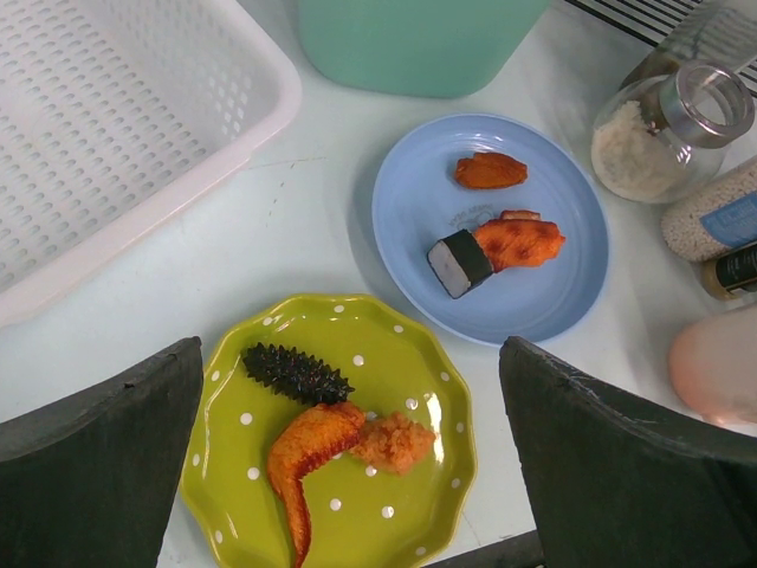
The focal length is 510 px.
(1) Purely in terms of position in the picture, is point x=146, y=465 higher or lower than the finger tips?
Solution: Lower
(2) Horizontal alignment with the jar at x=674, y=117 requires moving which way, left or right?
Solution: Right
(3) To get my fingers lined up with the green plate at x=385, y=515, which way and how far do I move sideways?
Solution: Right by 20mm
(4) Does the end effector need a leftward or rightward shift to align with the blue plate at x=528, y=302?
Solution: Right
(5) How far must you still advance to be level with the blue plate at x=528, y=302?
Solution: Roughly 168mm
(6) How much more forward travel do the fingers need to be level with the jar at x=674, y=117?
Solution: Roughly 255mm
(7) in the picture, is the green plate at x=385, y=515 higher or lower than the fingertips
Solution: Lower
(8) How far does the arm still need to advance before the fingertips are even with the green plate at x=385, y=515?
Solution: Roughly 17mm
